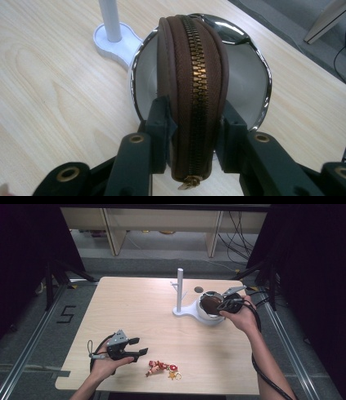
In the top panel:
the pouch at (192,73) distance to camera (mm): 78
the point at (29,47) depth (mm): 244
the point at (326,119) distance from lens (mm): 287
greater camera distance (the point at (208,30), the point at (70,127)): point at (70,127)
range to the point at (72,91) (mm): 229
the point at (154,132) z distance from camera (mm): 74
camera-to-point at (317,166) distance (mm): 250
